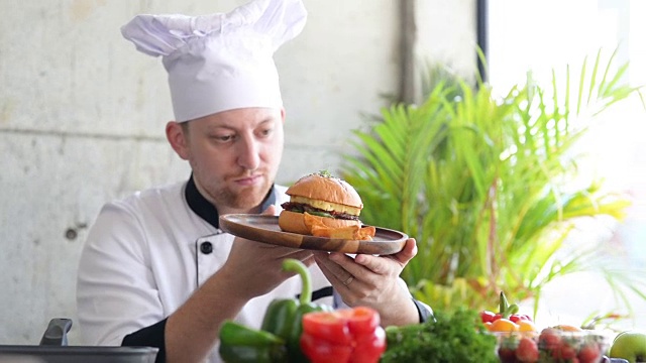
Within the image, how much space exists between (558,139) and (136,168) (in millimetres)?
1839

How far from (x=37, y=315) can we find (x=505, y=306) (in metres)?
2.44

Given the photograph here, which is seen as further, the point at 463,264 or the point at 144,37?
the point at 463,264

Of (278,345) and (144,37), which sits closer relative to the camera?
(278,345)

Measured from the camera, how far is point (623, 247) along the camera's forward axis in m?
4.46

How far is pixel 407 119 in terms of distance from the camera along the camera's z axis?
14.6 ft

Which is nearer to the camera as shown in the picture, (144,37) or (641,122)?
(144,37)

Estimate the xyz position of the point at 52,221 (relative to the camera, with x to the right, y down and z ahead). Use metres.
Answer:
(-1.15, 0.17, 4.11)

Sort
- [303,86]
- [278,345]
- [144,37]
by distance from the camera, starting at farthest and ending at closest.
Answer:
[303,86], [144,37], [278,345]

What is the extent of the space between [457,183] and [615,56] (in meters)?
0.92

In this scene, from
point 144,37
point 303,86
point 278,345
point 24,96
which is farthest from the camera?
point 303,86

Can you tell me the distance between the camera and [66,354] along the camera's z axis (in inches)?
59.3

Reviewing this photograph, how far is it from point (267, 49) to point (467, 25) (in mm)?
2451

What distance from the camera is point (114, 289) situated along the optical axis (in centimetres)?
274

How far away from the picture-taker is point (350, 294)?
2.21 metres

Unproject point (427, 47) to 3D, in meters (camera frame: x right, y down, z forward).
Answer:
(0.55, -0.70, 5.06)

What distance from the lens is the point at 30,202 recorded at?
4051 mm

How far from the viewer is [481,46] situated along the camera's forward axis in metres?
5.21

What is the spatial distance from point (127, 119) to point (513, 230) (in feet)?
5.81

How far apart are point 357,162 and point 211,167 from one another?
67.4 inches

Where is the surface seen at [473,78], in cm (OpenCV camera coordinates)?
(80, -55, 511)

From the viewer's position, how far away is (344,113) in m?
4.95

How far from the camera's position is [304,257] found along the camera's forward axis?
2279mm
